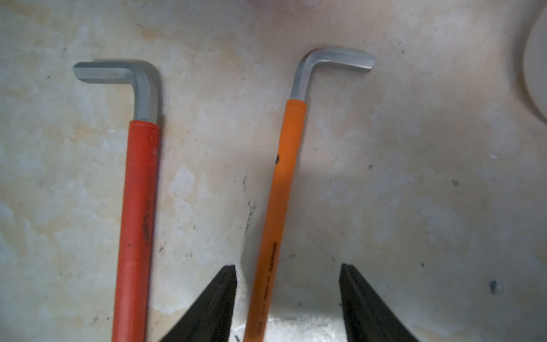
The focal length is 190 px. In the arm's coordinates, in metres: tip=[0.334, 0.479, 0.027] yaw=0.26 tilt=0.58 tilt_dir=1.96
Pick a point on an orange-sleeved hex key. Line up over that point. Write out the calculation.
Orange-sleeved hex key: pixel (339, 56)
Going straight down, the gripper lands at: (281, 271)
Error right in the image ≈ 0.031 m
Error up in the image ≈ 0.108 m
Image right, in the arm's axes = (cos(yaw), sin(yaw)) = (cos(0.26), sin(0.26)) = (0.966, 0.257)
Image up, in the arm's axes = (-sin(yaw), cos(yaw)) = (-0.257, 0.966)
Move = error right × image right + error up × image up = 0.031 × (0.966, 0.257) + 0.108 × (-0.257, 0.966) = (0.002, 0.112) m
Goal = tip + move = (0.334, 0.479) + (0.002, 0.112) = (0.336, 0.591) m
Distance to move = √(0.002² + 0.112²) = 0.112 m
Lined up before the move (within 0.02 m)? 0.112 ≥ 0.02, so no
